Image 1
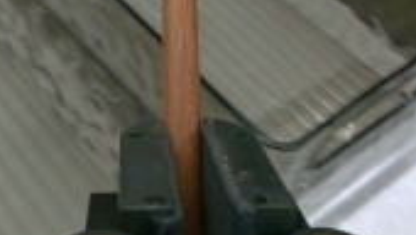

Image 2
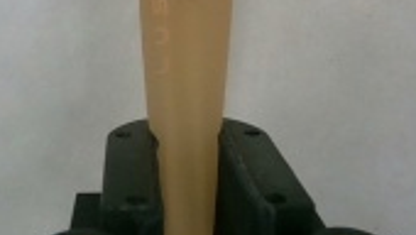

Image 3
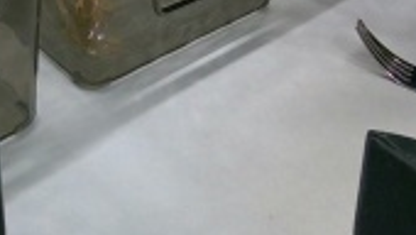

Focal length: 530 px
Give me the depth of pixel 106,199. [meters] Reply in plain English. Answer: In camera coordinates, pixel 106,199 has a depth of 0.199 m.
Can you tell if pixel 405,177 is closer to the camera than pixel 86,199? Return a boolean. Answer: True
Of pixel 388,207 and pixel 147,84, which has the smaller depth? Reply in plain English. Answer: Of pixel 147,84 and pixel 388,207, the one nearer the lens is pixel 388,207.
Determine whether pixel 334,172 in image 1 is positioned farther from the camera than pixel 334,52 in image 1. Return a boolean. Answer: False
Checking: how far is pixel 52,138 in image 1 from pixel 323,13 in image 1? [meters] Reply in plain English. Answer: Taking depth into account, pixel 52,138 in image 1 and pixel 323,13 in image 1 are 0.192 m apart.
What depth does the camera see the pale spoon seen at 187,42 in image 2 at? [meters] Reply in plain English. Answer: Measured from the camera, the pale spoon seen at 187,42 in image 2 is 0.081 m away.
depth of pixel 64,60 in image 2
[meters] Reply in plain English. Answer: Judging by eye, pixel 64,60 in image 2 is 0.121 m from the camera.
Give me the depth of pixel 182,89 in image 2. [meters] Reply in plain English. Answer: Pixel 182,89 in image 2 lies at roughly 0.082 m from the camera.
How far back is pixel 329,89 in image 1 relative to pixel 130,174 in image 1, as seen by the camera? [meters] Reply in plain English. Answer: With pixel 130,174 in image 1 set to zero depth, pixel 329,89 in image 1 sits at 0.245 m.
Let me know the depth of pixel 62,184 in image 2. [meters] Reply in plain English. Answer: The distance between the lens and pixel 62,184 in image 2 is 0.118 m.
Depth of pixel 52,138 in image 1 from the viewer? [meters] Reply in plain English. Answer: Looking through the camera, pixel 52,138 in image 1 is about 0.271 m away.
